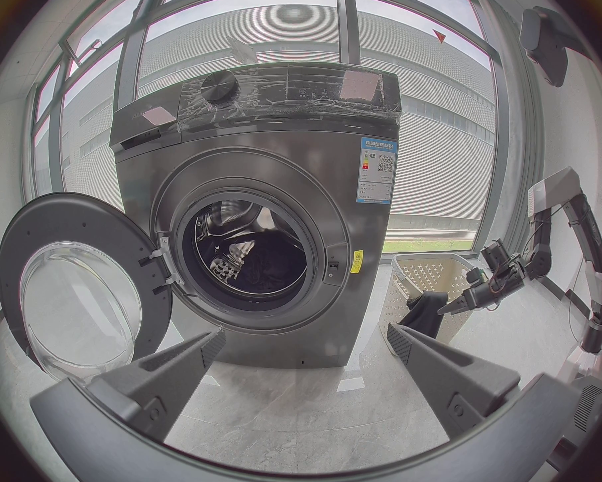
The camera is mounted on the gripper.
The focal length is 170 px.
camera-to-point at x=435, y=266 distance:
25.4 inches.
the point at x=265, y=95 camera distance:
8.3 inches.
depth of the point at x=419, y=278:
26.3 inches.
